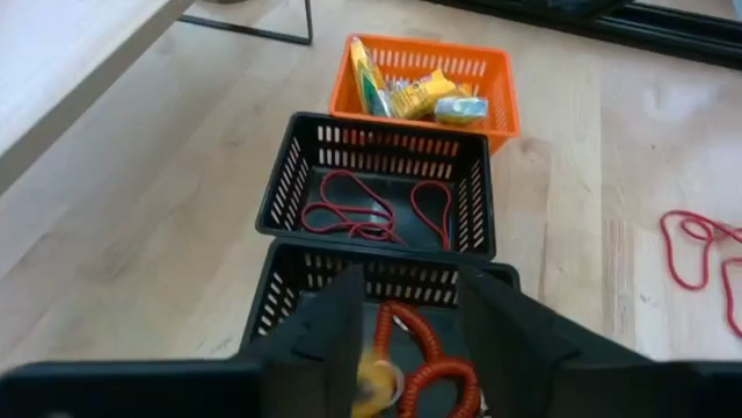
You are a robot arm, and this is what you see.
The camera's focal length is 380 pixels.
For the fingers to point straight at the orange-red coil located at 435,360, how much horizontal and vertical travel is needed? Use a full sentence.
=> The lateral and vertical move bringing the gripper in line with the orange-red coil located at 435,360 is 28 millimetres to the right and 112 millimetres down.
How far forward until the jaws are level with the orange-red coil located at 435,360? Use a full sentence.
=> In the pointing direction, the distance still to close between the jaws and the orange-red coil located at 435,360 is 93 millimetres.
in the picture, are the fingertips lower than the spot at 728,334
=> No.
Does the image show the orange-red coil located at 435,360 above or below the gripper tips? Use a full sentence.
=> The orange-red coil located at 435,360 appears below the gripper tips in the image.
